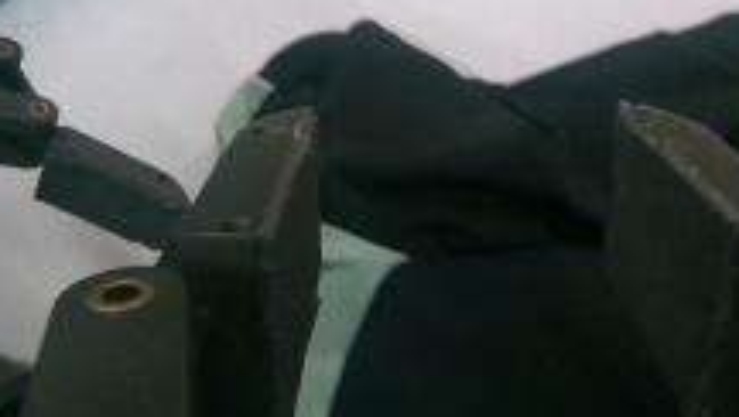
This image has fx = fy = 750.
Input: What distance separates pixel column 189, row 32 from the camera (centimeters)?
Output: 32.9
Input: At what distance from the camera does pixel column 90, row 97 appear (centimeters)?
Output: 32.5
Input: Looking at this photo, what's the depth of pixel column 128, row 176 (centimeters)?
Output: 20.0
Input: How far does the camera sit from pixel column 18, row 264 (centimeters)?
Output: 29.3
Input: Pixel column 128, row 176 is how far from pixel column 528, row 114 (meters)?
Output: 0.119
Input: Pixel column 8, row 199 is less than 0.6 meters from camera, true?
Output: yes
